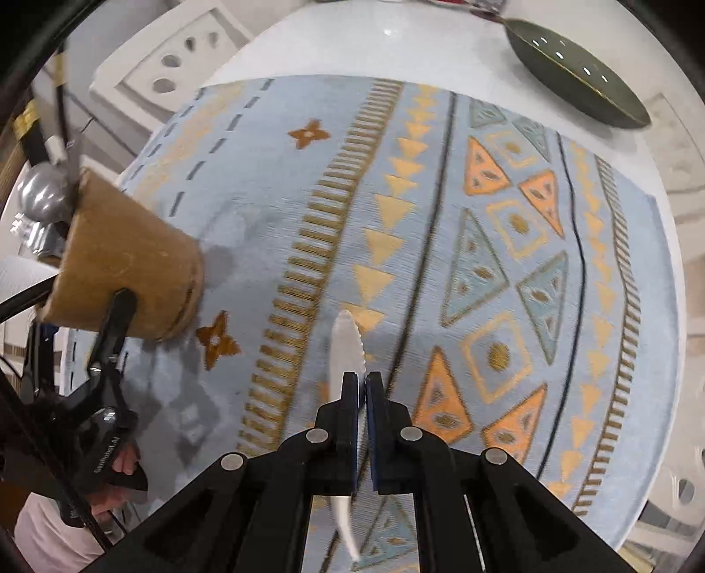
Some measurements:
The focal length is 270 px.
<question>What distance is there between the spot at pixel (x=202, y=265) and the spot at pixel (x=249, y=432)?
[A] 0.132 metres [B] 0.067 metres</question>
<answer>A</answer>
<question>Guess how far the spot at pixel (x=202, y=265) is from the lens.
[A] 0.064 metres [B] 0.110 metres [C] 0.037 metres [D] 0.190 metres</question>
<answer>D</answer>
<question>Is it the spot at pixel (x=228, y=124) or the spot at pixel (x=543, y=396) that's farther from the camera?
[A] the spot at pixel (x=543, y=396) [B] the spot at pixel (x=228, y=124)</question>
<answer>B</answer>
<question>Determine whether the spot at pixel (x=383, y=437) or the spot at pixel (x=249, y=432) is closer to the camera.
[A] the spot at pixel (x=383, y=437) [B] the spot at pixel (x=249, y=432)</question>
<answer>A</answer>
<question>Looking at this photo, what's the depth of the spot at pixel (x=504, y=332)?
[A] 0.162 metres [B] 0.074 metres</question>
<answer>A</answer>
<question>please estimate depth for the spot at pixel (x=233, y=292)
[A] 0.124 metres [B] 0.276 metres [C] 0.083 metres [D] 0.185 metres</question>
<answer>D</answer>
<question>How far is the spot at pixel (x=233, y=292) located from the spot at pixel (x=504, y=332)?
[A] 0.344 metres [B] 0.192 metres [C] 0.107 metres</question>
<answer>B</answer>
